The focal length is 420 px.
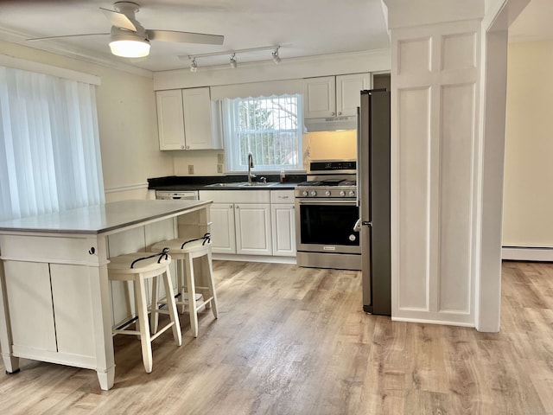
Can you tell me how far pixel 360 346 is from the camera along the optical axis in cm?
274

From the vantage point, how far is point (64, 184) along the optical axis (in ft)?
12.6

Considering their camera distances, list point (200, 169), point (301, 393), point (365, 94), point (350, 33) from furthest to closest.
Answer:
point (200, 169) > point (350, 33) > point (365, 94) > point (301, 393)

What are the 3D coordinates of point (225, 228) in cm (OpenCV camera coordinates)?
(-61, 25, 498)

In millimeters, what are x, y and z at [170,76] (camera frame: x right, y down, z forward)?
(-1318, -1630, 5238)

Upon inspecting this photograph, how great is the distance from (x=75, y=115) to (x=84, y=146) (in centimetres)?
30

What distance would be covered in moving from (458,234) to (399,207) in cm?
44

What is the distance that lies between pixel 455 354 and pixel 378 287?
768 millimetres

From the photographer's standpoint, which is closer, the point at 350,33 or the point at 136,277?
the point at 136,277

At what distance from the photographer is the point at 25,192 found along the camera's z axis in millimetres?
3445

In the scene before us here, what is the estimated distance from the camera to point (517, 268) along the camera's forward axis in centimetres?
440

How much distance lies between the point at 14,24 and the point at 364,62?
3243 millimetres

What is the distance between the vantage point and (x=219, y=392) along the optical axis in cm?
226

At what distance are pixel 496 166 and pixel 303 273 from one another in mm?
2265

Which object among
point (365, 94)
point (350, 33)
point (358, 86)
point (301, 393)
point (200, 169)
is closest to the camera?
point (301, 393)

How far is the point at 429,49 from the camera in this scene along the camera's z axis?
111 inches

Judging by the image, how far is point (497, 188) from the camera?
274 cm

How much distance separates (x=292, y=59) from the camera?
15.6 ft

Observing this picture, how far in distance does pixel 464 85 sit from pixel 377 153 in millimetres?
719

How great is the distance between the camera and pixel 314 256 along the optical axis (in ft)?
15.1

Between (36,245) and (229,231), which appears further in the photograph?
(229,231)

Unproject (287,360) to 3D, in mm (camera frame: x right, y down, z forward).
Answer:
(67, 940, 2592)

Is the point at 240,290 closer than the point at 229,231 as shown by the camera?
Yes
